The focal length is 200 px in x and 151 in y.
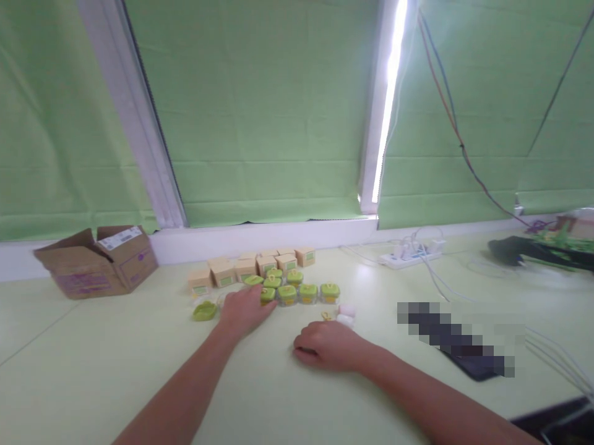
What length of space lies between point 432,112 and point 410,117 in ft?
0.29

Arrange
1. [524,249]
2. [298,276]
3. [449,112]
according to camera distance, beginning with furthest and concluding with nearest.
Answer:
[449,112]
[524,249]
[298,276]

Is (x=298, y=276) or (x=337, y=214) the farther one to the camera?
(x=337, y=214)

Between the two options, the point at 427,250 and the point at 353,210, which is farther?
the point at 353,210

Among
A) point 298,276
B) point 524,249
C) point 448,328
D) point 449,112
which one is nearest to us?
point 448,328

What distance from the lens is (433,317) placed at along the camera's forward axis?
39.6 centimetres

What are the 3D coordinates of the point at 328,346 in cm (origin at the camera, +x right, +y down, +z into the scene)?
(4.6, 24.3, 29.4)

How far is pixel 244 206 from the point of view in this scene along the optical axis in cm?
76.8

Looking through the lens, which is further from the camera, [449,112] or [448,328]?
[449,112]

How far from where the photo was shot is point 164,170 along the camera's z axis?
664 millimetres

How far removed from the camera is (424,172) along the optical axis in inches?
30.42

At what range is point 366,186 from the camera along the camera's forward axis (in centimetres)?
84.7

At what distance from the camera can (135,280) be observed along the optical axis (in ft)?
1.88

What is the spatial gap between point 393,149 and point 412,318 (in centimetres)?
69.1

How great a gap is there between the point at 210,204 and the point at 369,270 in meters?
0.63

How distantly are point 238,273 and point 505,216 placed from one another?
48.92 inches

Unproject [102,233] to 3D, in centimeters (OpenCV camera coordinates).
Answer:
(-60.6, 4.4, 62.1)

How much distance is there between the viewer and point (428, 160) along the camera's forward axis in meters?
0.77

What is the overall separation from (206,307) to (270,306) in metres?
0.15

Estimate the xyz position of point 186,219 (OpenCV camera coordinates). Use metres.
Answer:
(-0.411, -0.012, 0.746)

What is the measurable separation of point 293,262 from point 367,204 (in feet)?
1.61

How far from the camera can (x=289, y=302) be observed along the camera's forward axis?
466 millimetres

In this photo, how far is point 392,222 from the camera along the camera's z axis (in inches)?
31.88
